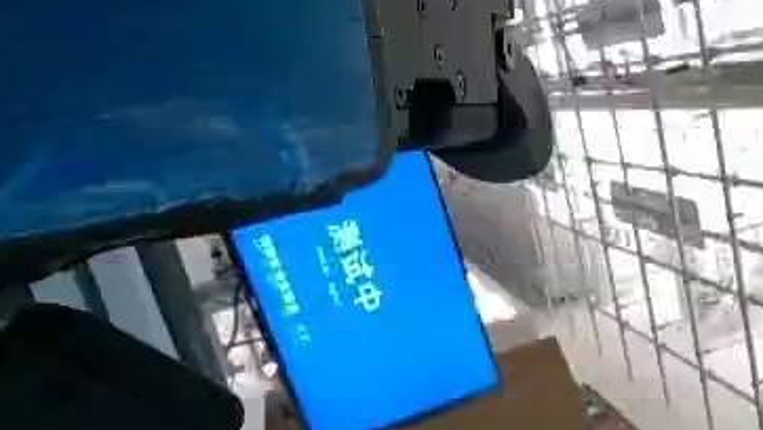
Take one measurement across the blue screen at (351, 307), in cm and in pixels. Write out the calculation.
Real size ≈ 34.5 cm
Opposite edges: (268, 339), (465, 264)
Size in pixels = √((465 - 268)² + (339 - 264)²) = 211 px
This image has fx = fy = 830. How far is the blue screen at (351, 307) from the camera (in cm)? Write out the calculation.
Distance from the camera = focal length × real size / size in pixels = 830 × 34.5 / 211 = 135.7 cm
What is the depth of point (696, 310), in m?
4.51
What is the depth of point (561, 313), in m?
5.81
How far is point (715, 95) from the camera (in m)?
3.73
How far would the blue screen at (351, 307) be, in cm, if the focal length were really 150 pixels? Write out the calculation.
Distance from the camera = focal length × real size / size in pixels = 150 × 34.5 / 211 = 24.5 cm
